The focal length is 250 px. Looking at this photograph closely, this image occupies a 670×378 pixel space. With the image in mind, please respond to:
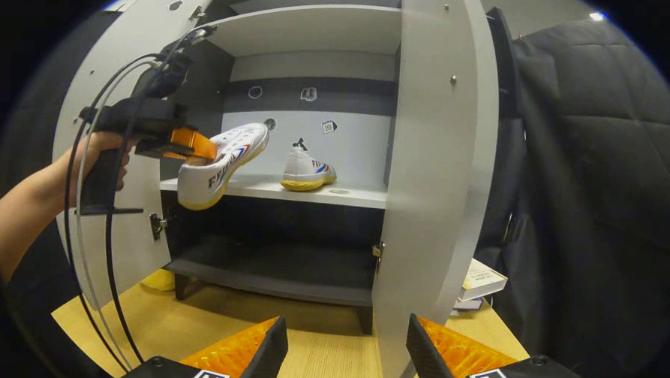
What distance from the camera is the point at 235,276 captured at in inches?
16.69

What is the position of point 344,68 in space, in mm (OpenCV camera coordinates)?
(22, -403, 619)

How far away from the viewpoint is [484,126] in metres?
0.113

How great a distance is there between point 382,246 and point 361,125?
405mm

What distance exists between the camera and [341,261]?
539 mm

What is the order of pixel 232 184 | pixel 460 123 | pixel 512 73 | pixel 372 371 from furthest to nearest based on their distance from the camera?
pixel 512 73
pixel 232 184
pixel 372 371
pixel 460 123

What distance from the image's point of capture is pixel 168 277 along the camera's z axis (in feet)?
1.500

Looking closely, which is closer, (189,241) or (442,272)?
(442,272)

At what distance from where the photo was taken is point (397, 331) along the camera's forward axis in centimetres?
20.2

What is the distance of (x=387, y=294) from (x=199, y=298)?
0.477 metres

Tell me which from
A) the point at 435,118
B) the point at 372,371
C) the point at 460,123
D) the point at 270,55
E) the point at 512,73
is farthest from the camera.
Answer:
the point at 512,73

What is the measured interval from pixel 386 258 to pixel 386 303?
0.076 metres

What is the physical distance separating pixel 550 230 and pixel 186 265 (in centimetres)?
110.9

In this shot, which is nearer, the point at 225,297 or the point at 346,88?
the point at 225,297

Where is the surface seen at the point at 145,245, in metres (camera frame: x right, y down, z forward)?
(-0.389, 0.109, 0.362)

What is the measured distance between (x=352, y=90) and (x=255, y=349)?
677 millimetres

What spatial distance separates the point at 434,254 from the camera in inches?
6.13

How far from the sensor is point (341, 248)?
0.627m

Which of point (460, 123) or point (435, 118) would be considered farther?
point (435, 118)

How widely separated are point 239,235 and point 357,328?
0.435 m

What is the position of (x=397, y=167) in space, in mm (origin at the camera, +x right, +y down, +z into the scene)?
(88, -36, 332)

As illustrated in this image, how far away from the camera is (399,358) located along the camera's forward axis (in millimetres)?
169

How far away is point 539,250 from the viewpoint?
2.061 ft
